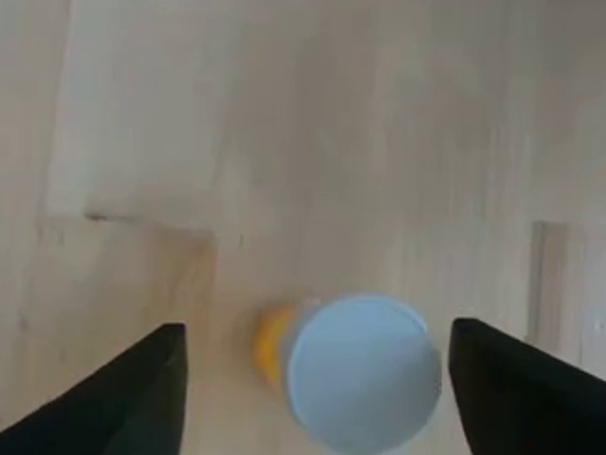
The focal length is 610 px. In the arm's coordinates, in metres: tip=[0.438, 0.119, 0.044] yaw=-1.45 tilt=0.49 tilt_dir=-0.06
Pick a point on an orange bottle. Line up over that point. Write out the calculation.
Orange bottle: pixel (362, 373)
Spot straight below the gripper: (333, 352)
Gap right in the image ≈ 0.002 m
Gap up in the image ≈ -0.003 m
Image right, in the arm's axes = (cos(yaw), sin(yaw)) = (cos(-1.45), sin(-1.45)) = (0.121, -0.993)
Image up, in the arm's axes = (-sin(yaw), cos(yaw)) = (0.993, 0.121)
Move = gap right * image right + gap up * image up = 0.002 * (0.121, -0.993) + (-0.003) * (0.993, 0.121) = (-0.003, -0.002) m
Target = tip + move = (0.438, 0.119) + (-0.003, -0.002) = (0.435, 0.117) m
Distance to move = sqrt((-0.003)^2 + (-0.002)^2) = 0.004 m
Lined up before moving (within 0.02 m)? 0.004 < 0.02, so yes
